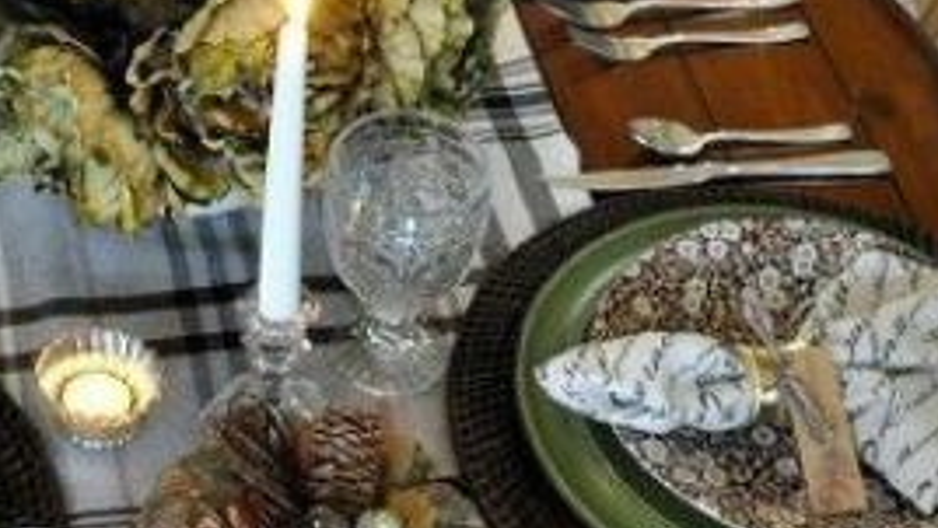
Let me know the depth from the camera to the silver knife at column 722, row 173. 5.6 ft
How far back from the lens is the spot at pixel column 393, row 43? 5.0 ft
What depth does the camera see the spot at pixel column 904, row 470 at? 5.0 ft
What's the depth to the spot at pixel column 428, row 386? 5.2 ft
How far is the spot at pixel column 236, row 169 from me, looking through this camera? 5.0 ft
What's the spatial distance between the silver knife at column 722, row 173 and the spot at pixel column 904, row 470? 0.9 ft
